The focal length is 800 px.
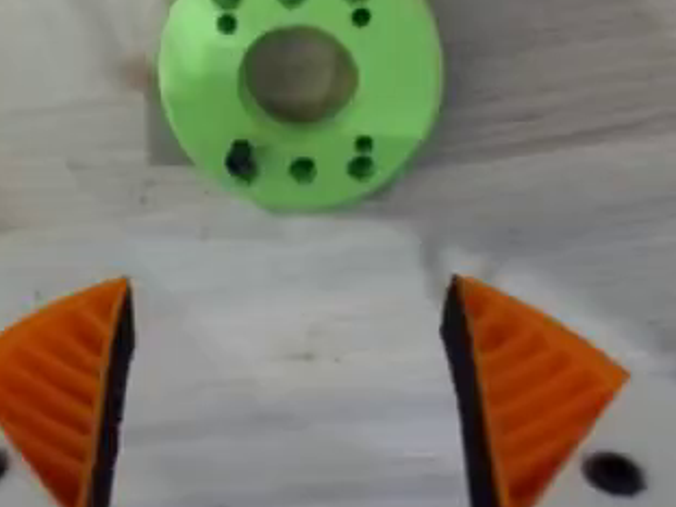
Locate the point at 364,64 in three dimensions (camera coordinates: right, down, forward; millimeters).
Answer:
(7, -57, 241)

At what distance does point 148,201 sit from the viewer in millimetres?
291

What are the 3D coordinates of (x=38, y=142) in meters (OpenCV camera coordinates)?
(-0.109, -0.040, 0.281)

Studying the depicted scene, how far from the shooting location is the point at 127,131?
27.7 centimetres

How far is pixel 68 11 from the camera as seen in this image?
257mm

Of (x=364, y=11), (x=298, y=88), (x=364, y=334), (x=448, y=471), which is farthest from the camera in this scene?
(x=448, y=471)

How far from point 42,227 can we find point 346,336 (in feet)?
0.414

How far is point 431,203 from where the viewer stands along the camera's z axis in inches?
11.27

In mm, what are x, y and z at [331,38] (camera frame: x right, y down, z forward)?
(-3, -69, 256)

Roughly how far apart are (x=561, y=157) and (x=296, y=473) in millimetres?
182

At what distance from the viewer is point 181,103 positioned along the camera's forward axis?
0.249 metres

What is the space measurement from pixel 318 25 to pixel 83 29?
82mm

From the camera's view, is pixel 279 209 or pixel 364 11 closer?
pixel 364 11

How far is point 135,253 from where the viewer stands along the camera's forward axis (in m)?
0.303

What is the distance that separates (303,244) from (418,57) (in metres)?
0.088

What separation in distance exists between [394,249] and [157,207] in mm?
89

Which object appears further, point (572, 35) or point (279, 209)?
point (279, 209)

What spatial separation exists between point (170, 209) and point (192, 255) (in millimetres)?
21

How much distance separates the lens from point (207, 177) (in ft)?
0.934

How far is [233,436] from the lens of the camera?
13.75 inches

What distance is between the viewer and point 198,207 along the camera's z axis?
0.291 metres

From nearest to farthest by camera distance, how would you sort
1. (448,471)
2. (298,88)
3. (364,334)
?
1. (298,88)
2. (364,334)
3. (448,471)

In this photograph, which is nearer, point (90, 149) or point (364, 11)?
point (364, 11)
